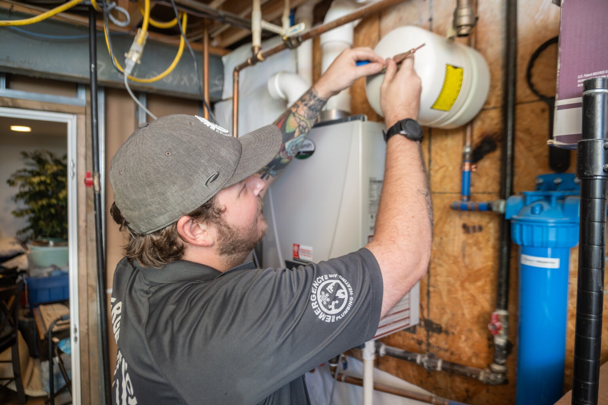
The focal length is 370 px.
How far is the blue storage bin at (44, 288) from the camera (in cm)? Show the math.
Opposite edges: (28, 292), (69, 287)
Real span ≈ 34.4 cm
Span in the image = √((69 − 28)² + (292 − 287)²) = 41 px
Depth = focal length × real span ÷ span in the image = 370 × 34.4 ÷ 41 = 310.4 cm
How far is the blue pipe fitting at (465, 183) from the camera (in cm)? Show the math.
Opposite edges: (466, 169), (465, 201)
Real span ≈ 9.6 cm
Span in the image = √((466 − 465)² + (201 − 169)²) = 32 px
Depth = focal length × real span ÷ span in the image = 370 × 9.6 ÷ 32 = 111.0 cm
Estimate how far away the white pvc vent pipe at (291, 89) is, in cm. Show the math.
Opposite edges: (272, 75), (297, 100)
Real span ≈ 14.0 cm
Span in the image = √((297 − 272)² + (100 − 75)²) = 35 px
Depth = focal length × real span ÷ span in the image = 370 × 14.0 ÷ 35 = 148.0 cm
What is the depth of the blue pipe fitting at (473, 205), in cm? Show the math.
Opposite edges: (450, 205), (491, 207)
Real span ≈ 12.2 cm
Span in the image = √((491 − 450)² + (207 − 205)²) = 41 px
Depth = focal length × real span ÷ span in the image = 370 × 12.2 ÷ 41 = 110.1 cm
